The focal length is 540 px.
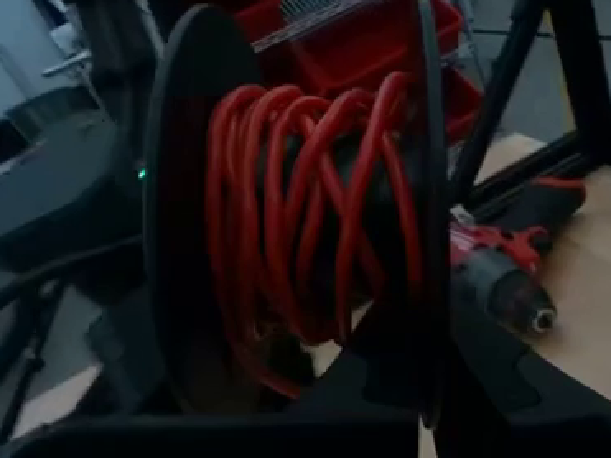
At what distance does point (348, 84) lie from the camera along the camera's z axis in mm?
1839

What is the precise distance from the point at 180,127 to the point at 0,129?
16.712 feet

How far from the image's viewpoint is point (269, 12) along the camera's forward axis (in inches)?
66.26

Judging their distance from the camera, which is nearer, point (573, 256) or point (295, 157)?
point (295, 157)

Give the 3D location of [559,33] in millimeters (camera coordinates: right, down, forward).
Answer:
(262, -202, 514)

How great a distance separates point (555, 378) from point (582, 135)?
0.591 metres

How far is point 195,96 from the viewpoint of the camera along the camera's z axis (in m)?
0.107

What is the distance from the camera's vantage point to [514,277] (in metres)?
0.421

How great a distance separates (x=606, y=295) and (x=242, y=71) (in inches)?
15.90

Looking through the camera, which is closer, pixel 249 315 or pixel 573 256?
pixel 249 315

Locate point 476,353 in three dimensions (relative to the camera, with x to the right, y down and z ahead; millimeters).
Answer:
(24, 17, 72)

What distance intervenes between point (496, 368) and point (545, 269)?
45.9cm

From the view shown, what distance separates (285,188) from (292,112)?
0.59 inches

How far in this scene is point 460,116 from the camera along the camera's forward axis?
1983mm

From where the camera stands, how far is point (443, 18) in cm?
187.3

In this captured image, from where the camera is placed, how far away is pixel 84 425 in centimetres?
3.8

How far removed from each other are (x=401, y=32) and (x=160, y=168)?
204.0cm

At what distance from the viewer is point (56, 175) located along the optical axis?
0.235 metres

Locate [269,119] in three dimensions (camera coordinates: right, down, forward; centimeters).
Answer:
(-0.7, -2.2, 10.9)

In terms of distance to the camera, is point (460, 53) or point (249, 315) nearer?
point (249, 315)

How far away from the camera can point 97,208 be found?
21.3cm

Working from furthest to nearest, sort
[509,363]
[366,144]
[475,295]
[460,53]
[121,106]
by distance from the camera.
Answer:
1. [460,53]
2. [475,295]
3. [121,106]
4. [366,144]
5. [509,363]

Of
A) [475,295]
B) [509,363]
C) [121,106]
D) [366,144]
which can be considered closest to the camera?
[509,363]
